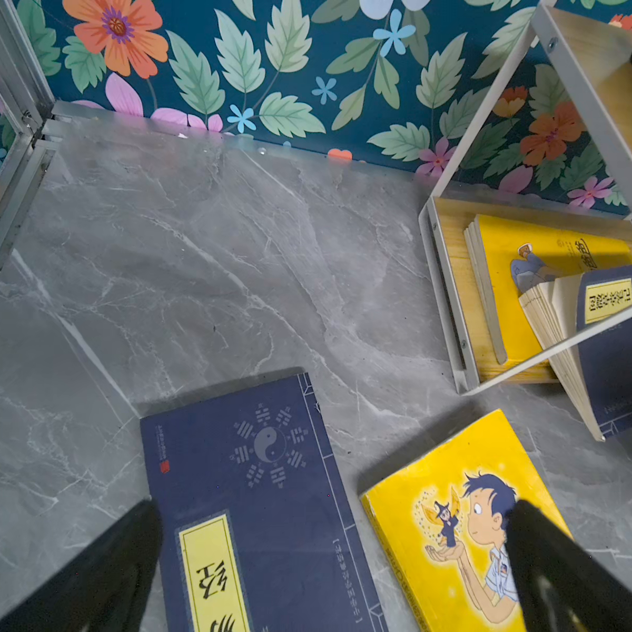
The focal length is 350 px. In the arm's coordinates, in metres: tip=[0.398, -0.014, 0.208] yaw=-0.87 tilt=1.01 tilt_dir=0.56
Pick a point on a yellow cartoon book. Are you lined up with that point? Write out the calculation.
Yellow cartoon book: pixel (438, 507)
Where the gripper would land, going straight down: (273, 535)
Offset right in the picture ≈ 0.128 m
Offset up in the picture ≈ 0.017 m
Picture right, in the arm's axes = (cos(yaw), sin(yaw)) = (cos(-0.87), sin(-0.87)) = (0.645, -0.764)
Picture up, in the arm's axes = (-sin(yaw), cos(yaw)) = (0.764, 0.645)
Move = offset right · picture right + offset up · picture up = 0.128 · (0.645, -0.764) + 0.017 · (0.764, 0.645) = (0.096, -0.087) m
Goal = tip + move = (0.398, -0.014) + (0.096, -0.087) = (0.494, -0.101) m
Distance to move = √(0.096² + (-0.087)²) = 0.130 m
Lined up (within 0.02 m)? 0.130 ≥ 0.02, so no
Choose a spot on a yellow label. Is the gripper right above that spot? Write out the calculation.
Yellow label: pixel (207, 551)
Where the gripper would land, going straight down: (273, 535)
Offset right in the picture ≈ -0.043 m
Offset up in the picture ≈ -0.009 m
Picture right, in the arm's axes = (cos(yaw), sin(yaw)) = (cos(-0.87), sin(-0.87)) = (0.645, -0.764)
Picture up, in the arm's axes = (-sin(yaw), cos(yaw)) = (0.764, 0.645)
Move = offset right · picture right + offset up · picture up = -0.043 · (0.645, -0.764) + (-0.009) · (0.764, 0.645) = (-0.035, 0.027) m
Goal = tip + move = (0.398, -0.014) + (-0.035, 0.027) = (0.363, 0.013) m
Distance to move = √((-0.035)² + 0.027²) = 0.044 m
Lined up (within 0.02 m)? 0.044 ≥ 0.02, so no
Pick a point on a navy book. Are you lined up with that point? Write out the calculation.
Navy book: pixel (263, 562)
Where the gripper would land, going straight down: (273, 535)
Offset right in the picture ≈ -0.006 m
Offset up in the picture ≈ -0.015 m
Picture right, in the arm's axes = (cos(yaw), sin(yaw)) = (cos(-0.87), sin(-0.87)) = (0.645, -0.764)
Picture up, in the arm's axes = (-sin(yaw), cos(yaw)) = (0.764, 0.645)
Move = offset right · picture right + offset up · picture up = -0.006 · (0.645, -0.764) + (-0.015) · (0.764, 0.645) = (-0.015, -0.005) m
Goal = tip + move = (0.398, -0.014) + (-0.015, -0.005) = (0.383, -0.019) m
Distance to move = √((-0.015)² + (-0.005)²) = 0.016 m
Lined up (within 0.02 m)? 0.016 < 0.02, so yes
